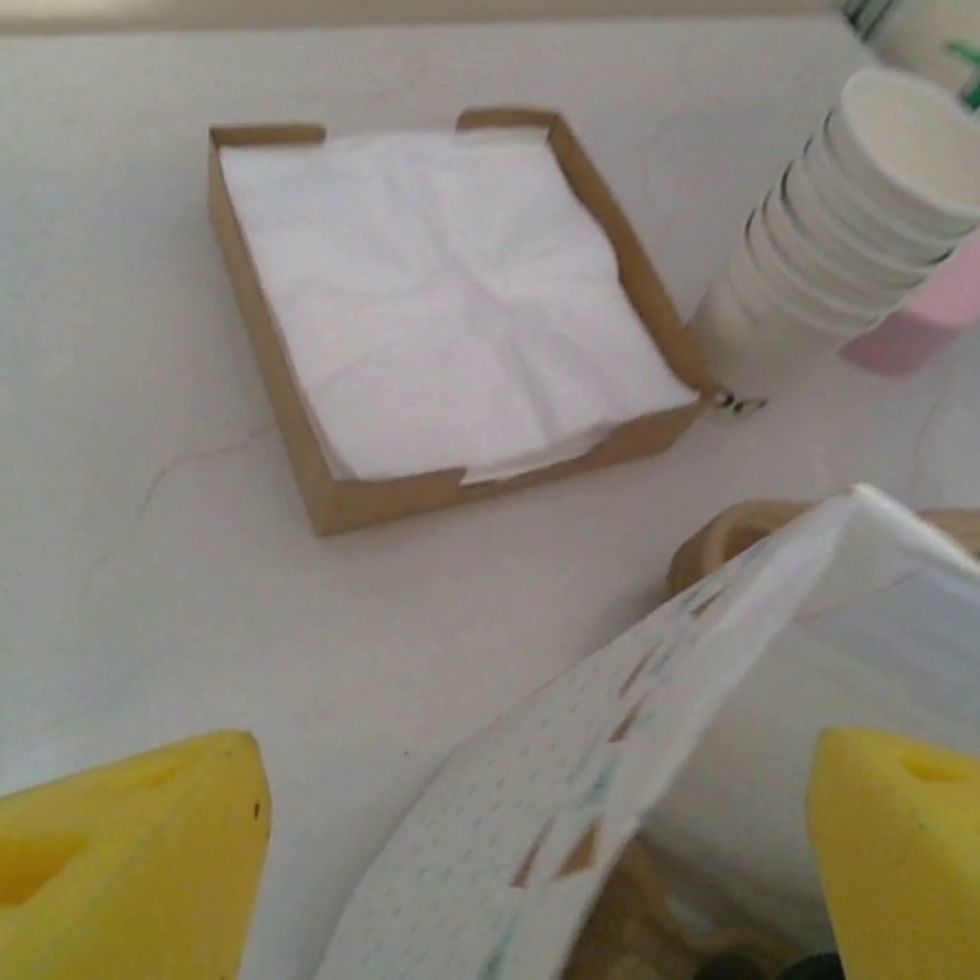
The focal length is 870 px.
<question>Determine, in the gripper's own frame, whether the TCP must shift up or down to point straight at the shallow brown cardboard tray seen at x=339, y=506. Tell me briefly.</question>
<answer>Go down.</answer>
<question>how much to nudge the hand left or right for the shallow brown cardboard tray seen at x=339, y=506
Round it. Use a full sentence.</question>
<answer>The left/right gap between the gripper fingers and the shallow brown cardboard tray measures 8 cm left.</answer>
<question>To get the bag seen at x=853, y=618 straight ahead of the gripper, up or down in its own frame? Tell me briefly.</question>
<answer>You'd move down.</answer>
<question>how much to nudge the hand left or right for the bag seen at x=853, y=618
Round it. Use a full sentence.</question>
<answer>The left/right gap between the gripper fingers and the bag seen at x=853, y=618 measures 7 cm right.</answer>
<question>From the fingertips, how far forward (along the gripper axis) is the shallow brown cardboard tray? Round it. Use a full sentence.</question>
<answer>The forward distance from the fingertips along the gripper's pointing direction to the shallow brown cardboard tray is 26 cm.</answer>
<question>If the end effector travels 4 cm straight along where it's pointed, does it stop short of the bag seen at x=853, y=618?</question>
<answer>Yes.</answer>
